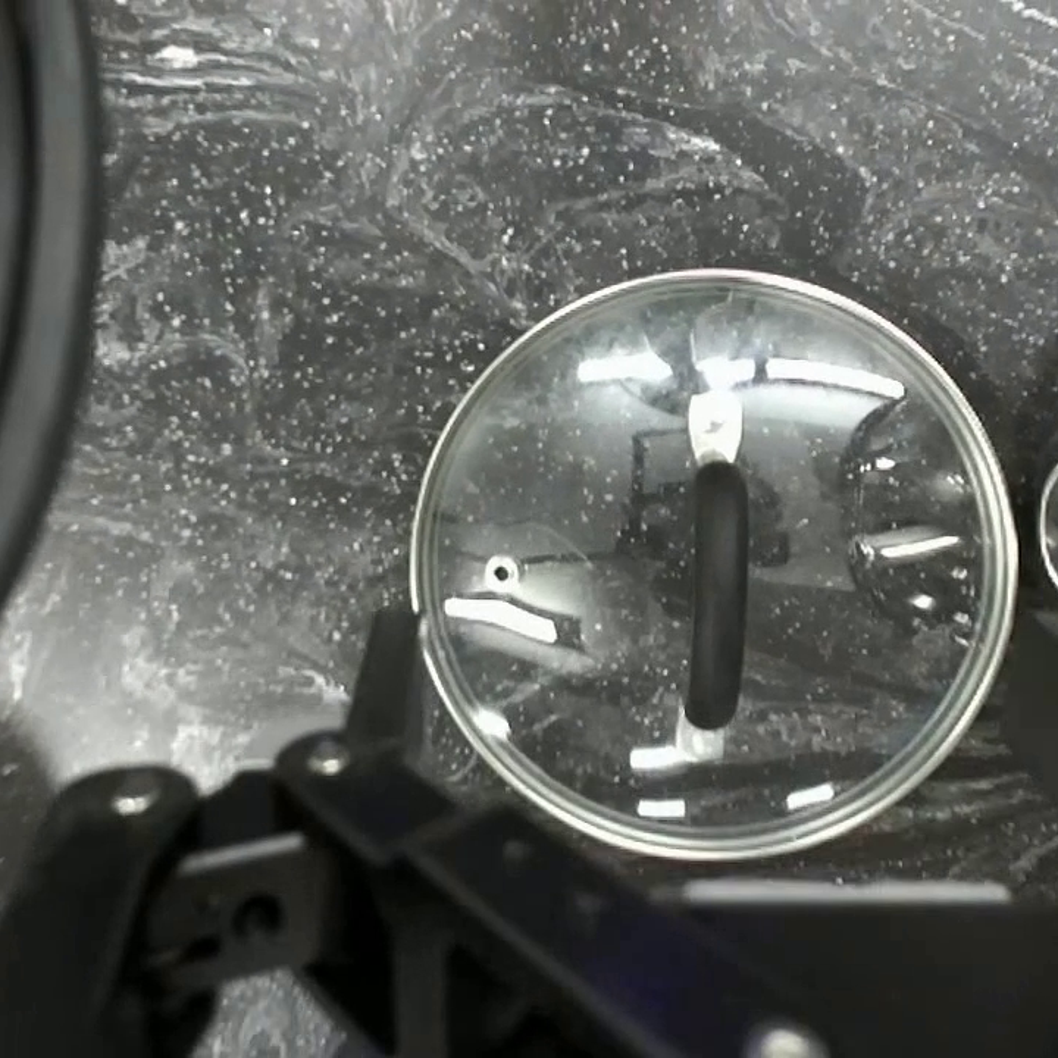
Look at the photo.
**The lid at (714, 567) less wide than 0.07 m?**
no

